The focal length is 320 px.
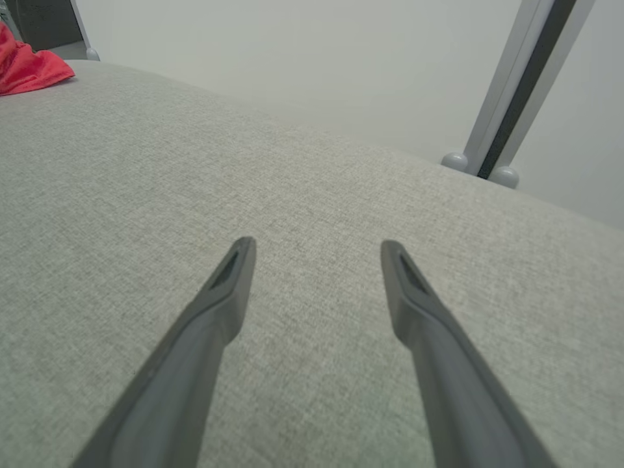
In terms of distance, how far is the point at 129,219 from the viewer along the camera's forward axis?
6.44 inches

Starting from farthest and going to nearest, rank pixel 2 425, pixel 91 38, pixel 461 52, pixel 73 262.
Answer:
pixel 91 38
pixel 461 52
pixel 73 262
pixel 2 425

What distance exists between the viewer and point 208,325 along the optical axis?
72 millimetres

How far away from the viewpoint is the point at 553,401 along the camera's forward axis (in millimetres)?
106

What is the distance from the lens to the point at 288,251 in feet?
0.50

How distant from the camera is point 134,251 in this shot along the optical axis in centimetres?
14.7

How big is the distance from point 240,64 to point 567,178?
59.6 centimetres

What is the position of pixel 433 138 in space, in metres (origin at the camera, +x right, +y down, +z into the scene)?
(0.196, -0.154, 0.501)

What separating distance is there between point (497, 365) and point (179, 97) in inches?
13.13

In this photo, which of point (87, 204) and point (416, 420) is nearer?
point (416, 420)

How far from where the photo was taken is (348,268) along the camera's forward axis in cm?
14.6

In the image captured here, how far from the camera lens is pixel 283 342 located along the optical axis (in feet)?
0.39

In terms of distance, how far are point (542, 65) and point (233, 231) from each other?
0.46m

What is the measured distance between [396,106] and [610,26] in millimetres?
269

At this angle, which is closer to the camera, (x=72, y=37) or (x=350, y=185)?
(x=350, y=185)

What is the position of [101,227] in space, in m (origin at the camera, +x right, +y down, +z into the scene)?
(-0.105, -0.003, 0.157)

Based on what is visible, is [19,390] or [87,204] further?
[87,204]

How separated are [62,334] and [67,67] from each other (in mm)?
337

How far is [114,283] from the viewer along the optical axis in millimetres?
134

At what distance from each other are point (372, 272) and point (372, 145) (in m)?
0.16

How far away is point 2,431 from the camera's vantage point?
93 millimetres

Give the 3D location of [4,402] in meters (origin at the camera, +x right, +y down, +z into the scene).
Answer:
(-0.099, 0.054, 0.098)

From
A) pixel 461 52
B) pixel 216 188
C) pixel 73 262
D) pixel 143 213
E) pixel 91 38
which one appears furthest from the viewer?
pixel 91 38
